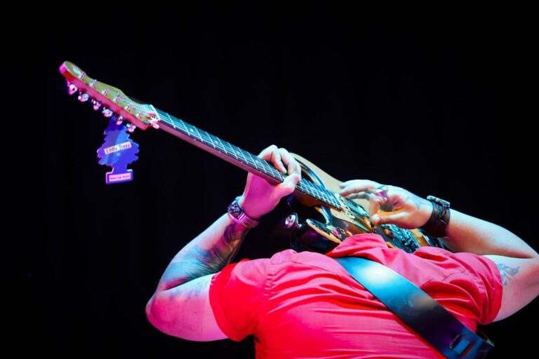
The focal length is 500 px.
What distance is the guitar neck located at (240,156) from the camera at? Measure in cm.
It's about 102.2 centimeters away.
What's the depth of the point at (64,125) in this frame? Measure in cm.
Roughly 145.0 centimeters.
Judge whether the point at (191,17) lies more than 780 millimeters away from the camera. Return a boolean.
true
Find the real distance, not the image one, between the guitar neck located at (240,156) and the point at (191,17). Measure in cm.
65.8 centimeters or so.
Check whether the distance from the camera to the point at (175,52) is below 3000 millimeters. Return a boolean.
true
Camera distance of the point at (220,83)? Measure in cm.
Roughly 148.9 centimeters.
